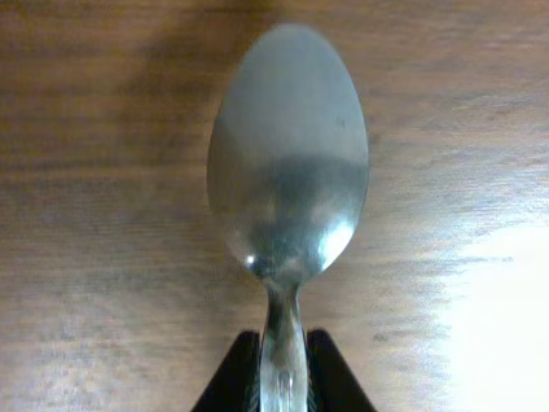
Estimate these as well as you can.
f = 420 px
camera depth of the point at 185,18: 0.082 m.
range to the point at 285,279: 0.077 m.
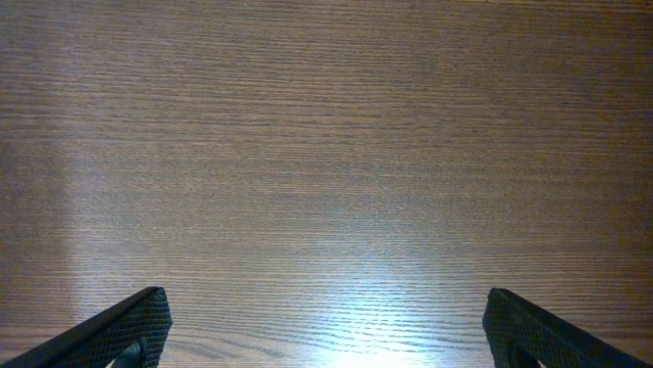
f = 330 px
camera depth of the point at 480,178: 0.256 m.
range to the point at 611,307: 0.279 m.
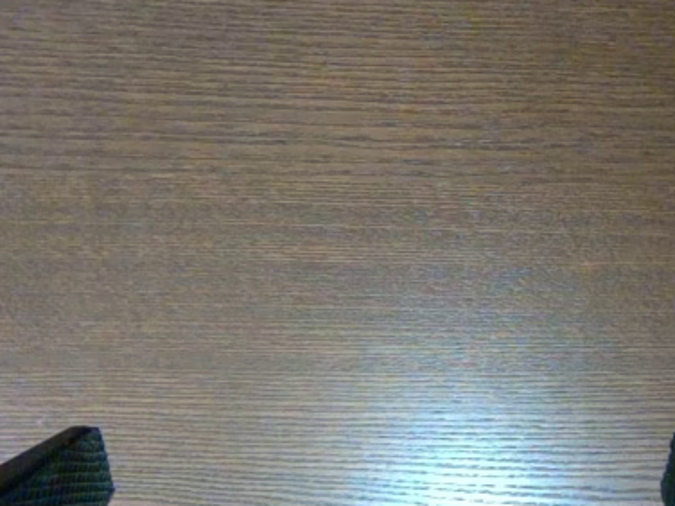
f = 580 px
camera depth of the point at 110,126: 0.242 m.
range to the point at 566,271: 0.249 m.
